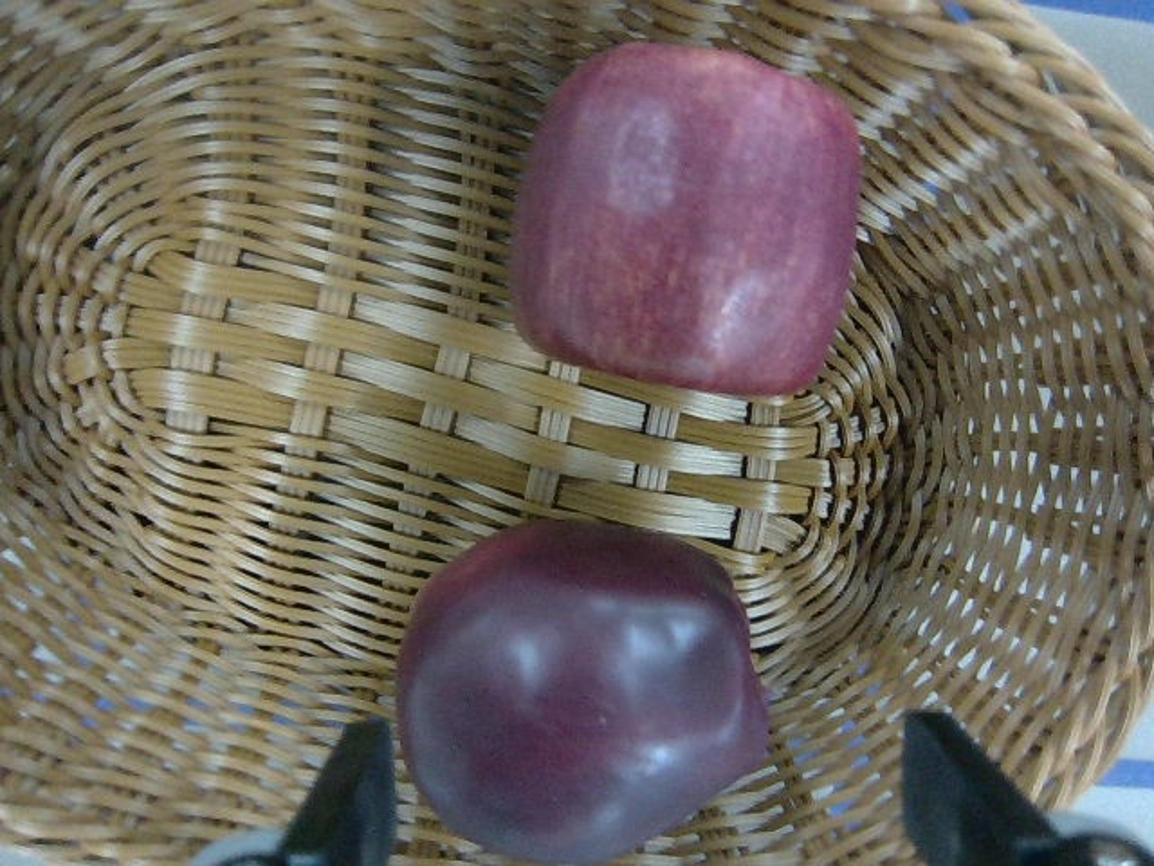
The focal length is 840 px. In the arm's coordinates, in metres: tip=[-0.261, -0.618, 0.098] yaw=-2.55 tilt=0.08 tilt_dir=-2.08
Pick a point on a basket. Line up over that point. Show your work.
Basket: at (278, 397)
Where the gripper would land: (637, 721)
Offset right in the picture ~ -0.087 m
Offset up in the picture ~ 0.064 m
Picture right, in the arm's axes = (cos(yaw), sin(yaw)) = (cos(-2.55), sin(-2.55)) = (-0.830, -0.558)
Picture up, in the arm's axes = (-sin(yaw), cos(yaw)) = (0.558, -0.830)
Move = offset right * picture right + offset up * picture up = -0.087 * (-0.830, -0.558) + 0.064 * (0.558, -0.830) = (0.108, -0.005) m
Goal = tip + move = (-0.261, -0.618) + (0.108, -0.005) = (-0.153, -0.623) m
Length of the move = sqrt(0.108**2 + (-0.005)**2) = 0.108 m
Already lined up (within 0.02 m)? 0.108 >= 0.02, so no
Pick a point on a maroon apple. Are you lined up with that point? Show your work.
Maroon apple: at (687, 215)
Where the gripper would land: (637, 721)
Offset right in the picture ~ 0.012 m
Offset up in the picture ~ 0.098 m
Picture right, in the arm's axes = (cos(yaw), sin(yaw)) = (cos(-2.55), sin(-2.55)) = (-0.830, -0.558)
Picture up, in the arm's axes = (-sin(yaw), cos(yaw)) = (0.558, -0.830)
Move = offset right * picture right + offset up * picture up = 0.012 * (-0.830, -0.558) + 0.098 * (0.558, -0.830) = (0.045, -0.088) m
Goal = tip + move = (-0.261, -0.618) + (0.045, -0.088) = (-0.216, -0.706) m
Length of the move = sqrt(0.045**2 + (-0.088)**2) = 0.099 m
Lined up (within 0.02 m)? 0.099 >= 0.02, so no
